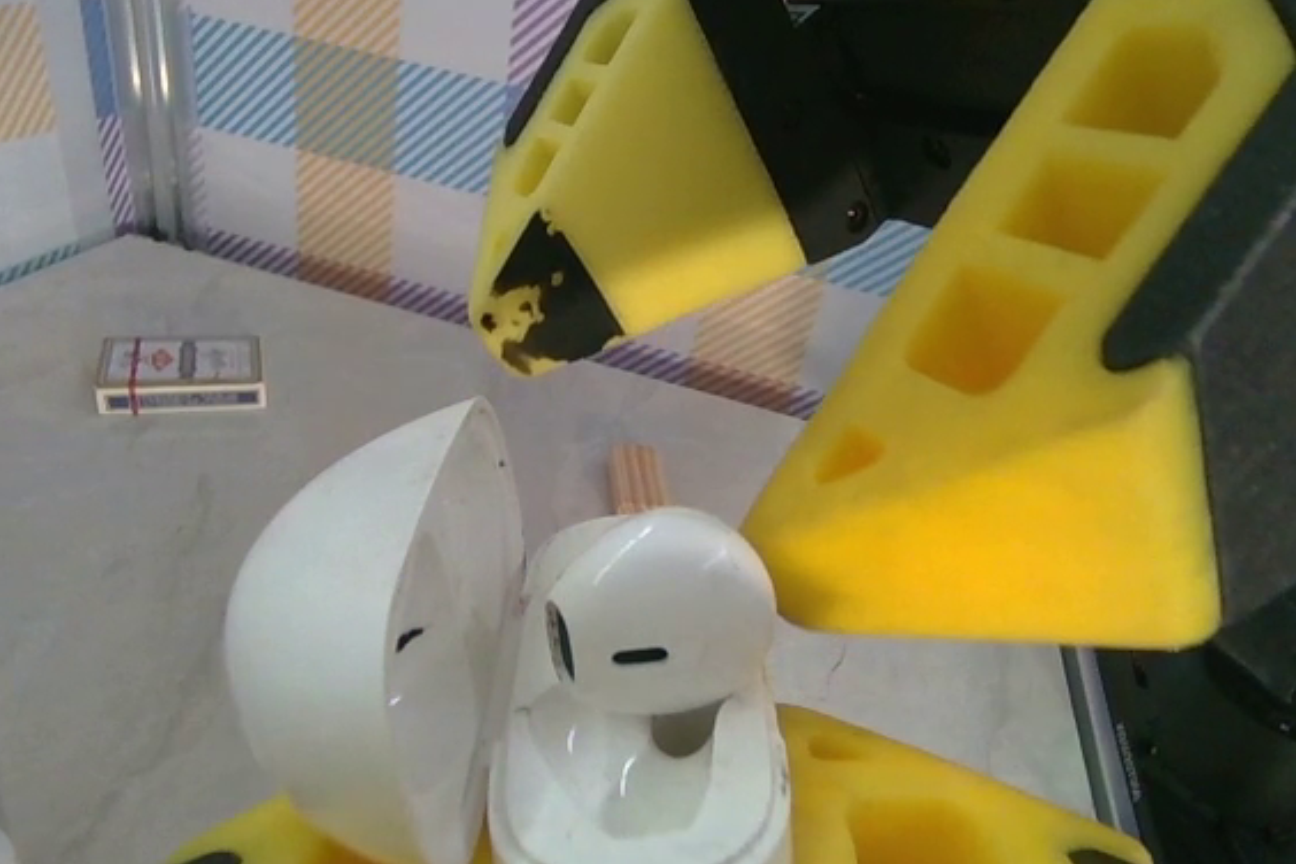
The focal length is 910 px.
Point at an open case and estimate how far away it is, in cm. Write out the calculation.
Position in the image: (635, 828)
Edges: (254, 549), (788, 822)
Size in pixels = √((788 − 254)² + (822 − 549)²) = 600 px
True size ≈ 3.8 cm
Distance = focal length × true size ÷ size in pixels = 910 × 3.8 ÷ 600 = 5.8 cm
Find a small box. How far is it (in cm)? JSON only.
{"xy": [180, 373], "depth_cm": 52.7}
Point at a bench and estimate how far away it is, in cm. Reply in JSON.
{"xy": [60, 621], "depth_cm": 38.0}
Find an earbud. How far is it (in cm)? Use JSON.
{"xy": [646, 621], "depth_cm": 6.1}
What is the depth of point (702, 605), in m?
0.061
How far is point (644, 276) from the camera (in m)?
0.147
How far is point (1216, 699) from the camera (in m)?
0.370
